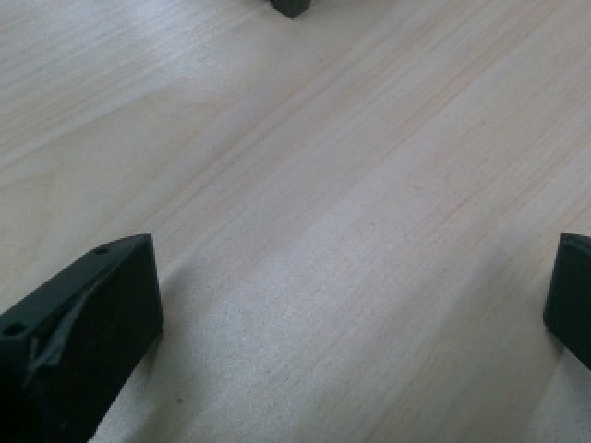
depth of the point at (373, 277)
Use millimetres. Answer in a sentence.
From the lens, the point at (373, 277) is about 116mm away.
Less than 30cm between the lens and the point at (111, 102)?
yes
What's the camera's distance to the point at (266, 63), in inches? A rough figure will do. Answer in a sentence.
The point at (266, 63) has a depth from the camera of 6in.
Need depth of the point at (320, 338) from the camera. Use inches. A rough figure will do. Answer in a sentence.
The point at (320, 338) sits 4in from the camera.
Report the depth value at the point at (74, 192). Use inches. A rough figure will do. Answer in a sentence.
In this image, the depth of the point at (74, 192) is roughly 5in.
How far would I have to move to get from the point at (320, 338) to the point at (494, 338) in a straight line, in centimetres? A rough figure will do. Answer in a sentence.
The point at (320, 338) and the point at (494, 338) sit about 5cm from each other.
